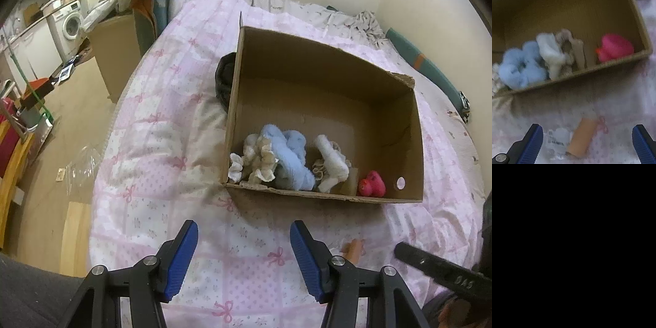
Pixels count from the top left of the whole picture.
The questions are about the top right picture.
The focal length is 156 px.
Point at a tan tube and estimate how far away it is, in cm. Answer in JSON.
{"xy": [583, 140], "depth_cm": 18.8}
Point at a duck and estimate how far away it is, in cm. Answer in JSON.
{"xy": [614, 48], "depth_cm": 18.6}
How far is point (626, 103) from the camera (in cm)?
18.2
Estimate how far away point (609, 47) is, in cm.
18.8
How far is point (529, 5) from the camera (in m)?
0.272
